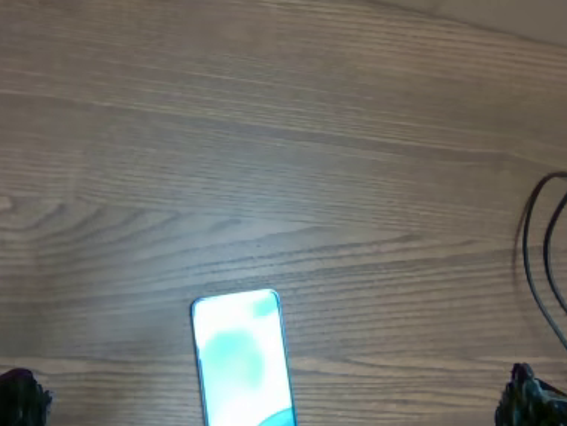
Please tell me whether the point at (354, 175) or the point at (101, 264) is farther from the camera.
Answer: the point at (354, 175)
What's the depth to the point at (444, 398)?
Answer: 18.1 inches or so.
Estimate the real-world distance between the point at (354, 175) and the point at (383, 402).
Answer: Just about 8.6 inches.
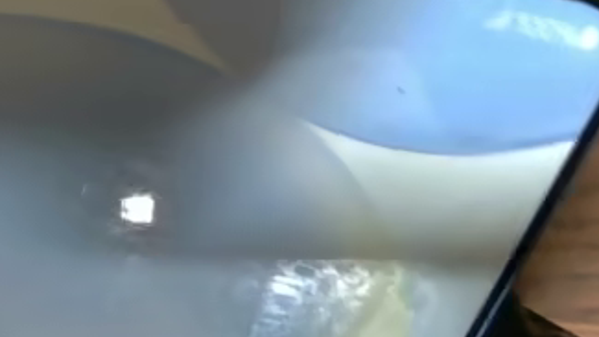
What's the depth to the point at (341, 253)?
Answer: 3.5 inches or so.
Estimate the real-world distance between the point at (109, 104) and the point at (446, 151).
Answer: Just about 1.7 inches.
